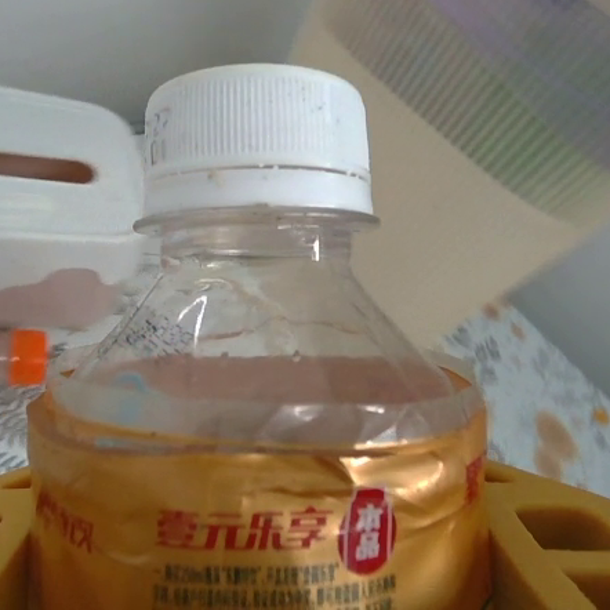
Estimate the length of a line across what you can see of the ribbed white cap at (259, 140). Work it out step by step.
True size ~ 1.9 cm
Endpoints: (258, 204), (261, 63)
Size in the image = sqrt((261 - 258)**2 + (204 - 63)**2) = 141 px
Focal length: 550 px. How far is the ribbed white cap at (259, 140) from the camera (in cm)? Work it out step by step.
Distance = focal length * true size / size in the image = 550 * 1.9 / 141 = 7.4 cm
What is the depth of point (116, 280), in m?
0.32
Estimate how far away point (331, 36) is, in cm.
31.1
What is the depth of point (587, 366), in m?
0.68
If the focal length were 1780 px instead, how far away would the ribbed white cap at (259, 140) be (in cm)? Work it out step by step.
Distance = focal length * true size / size in the image = 1780 * 1.9 / 141 = 24.0 cm
